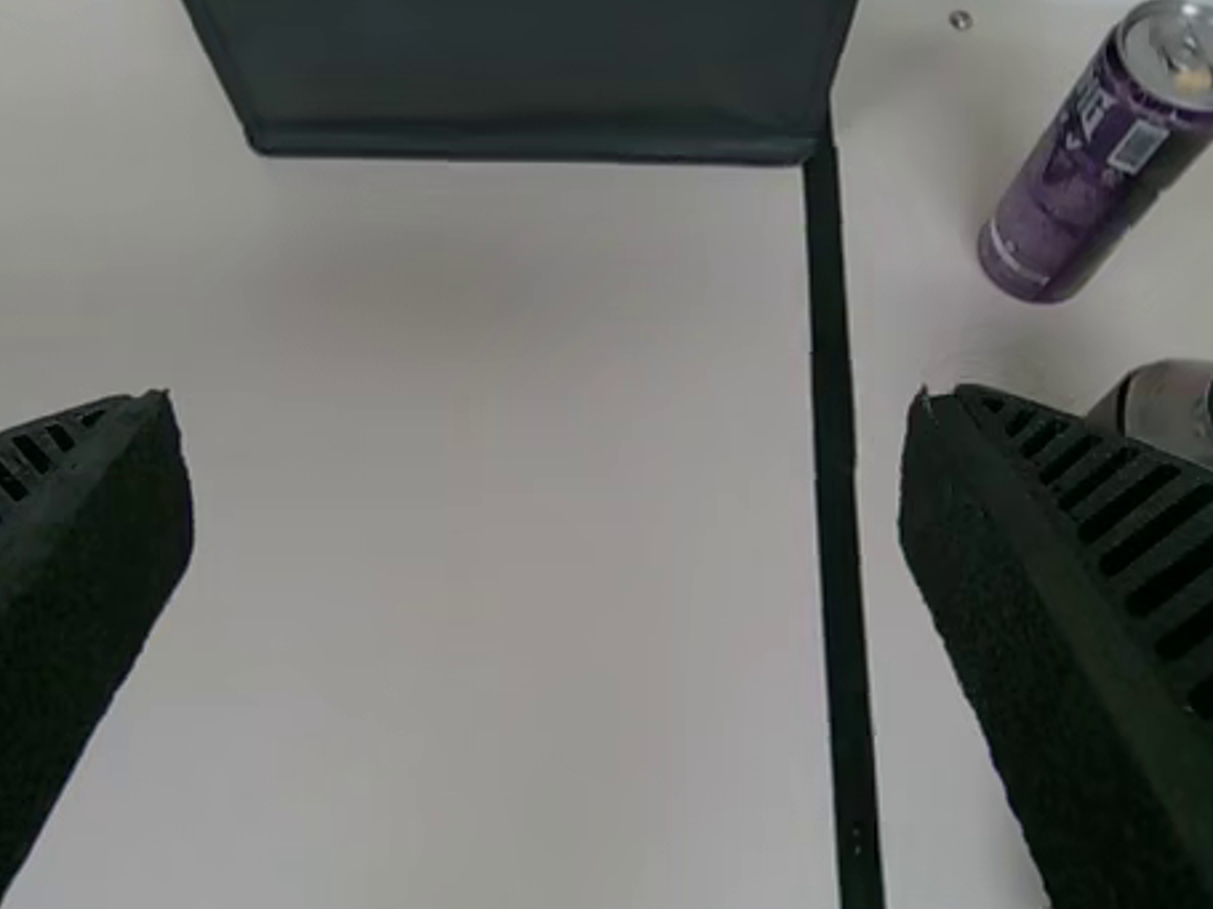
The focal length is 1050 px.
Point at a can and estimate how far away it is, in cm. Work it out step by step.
Location: (1099, 163)
Edge pixels: (1061, 104), (1160, 193)
Apparent span = √((1160 − 1061)² + (193 − 104)²) = 133 px
Real span ≈ 5.4 cm
Depth = focal length × real span ÷ apparent span = 1050 × 5.4 ÷ 133 = 42.6 cm
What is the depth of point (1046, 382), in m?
0.502
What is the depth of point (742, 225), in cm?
53.3
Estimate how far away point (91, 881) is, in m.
0.394
